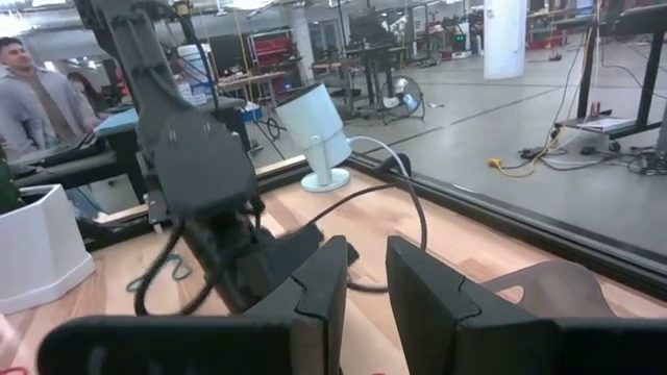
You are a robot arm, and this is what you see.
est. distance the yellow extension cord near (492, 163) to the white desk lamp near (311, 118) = 263.1 centimetres
